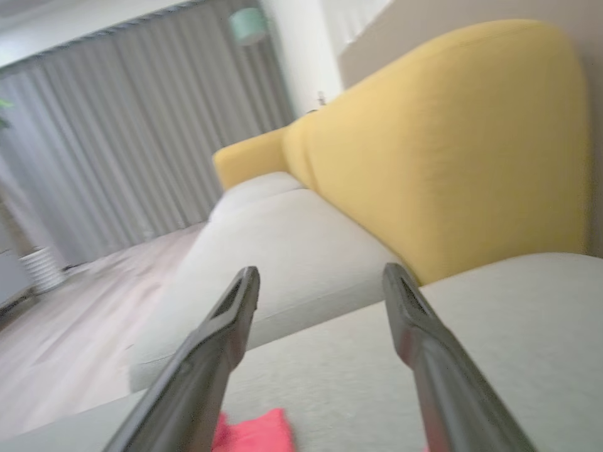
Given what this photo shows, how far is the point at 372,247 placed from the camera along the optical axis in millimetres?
645

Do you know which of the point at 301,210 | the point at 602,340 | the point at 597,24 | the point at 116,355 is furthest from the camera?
the point at 116,355

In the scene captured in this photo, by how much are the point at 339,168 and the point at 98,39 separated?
336.5cm

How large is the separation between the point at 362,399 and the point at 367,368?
0.038 meters

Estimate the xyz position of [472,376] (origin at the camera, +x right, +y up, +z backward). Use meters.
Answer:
(0.036, -0.032, -0.061)

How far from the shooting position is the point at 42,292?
2.764 meters

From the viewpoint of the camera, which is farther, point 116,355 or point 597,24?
point 116,355

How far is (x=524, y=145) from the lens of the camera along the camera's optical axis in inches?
17.94

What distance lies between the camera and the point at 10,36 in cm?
296.9

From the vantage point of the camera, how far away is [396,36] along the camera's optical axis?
3.386 feet

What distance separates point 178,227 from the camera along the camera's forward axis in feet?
11.871

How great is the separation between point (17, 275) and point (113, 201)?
1.234 m

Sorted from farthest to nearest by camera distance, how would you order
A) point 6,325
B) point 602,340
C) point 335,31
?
point 6,325, point 335,31, point 602,340

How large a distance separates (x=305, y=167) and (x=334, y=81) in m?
0.544

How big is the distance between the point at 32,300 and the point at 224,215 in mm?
2394

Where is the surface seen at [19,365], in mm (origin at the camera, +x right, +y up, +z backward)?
(-1424, -699, -1528)

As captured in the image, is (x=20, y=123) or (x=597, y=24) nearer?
(x=597, y=24)

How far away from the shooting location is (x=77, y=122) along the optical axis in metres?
3.250

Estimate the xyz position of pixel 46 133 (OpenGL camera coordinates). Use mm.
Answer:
(-2536, 921, -3227)

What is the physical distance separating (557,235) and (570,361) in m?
0.367

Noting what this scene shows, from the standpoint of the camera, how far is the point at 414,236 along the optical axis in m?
0.564

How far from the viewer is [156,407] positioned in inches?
2.37

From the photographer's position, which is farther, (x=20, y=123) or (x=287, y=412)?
(x=20, y=123)
